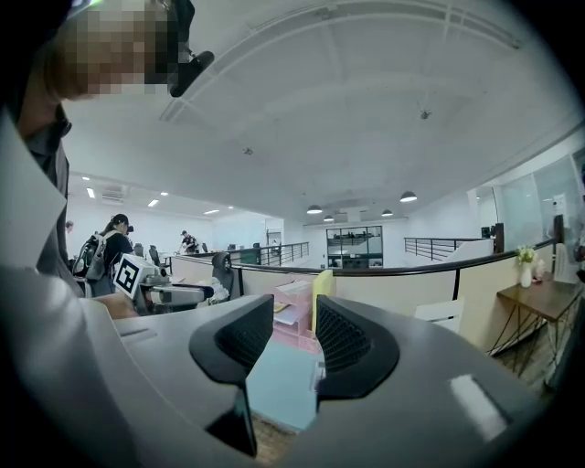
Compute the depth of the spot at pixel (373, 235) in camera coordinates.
21.8 ft
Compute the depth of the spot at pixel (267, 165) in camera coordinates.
12.9 ft
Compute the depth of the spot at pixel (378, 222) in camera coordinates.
21.4 ft
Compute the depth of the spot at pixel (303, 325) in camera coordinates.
1.8 ft
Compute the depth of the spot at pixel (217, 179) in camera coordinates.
9.3 ft
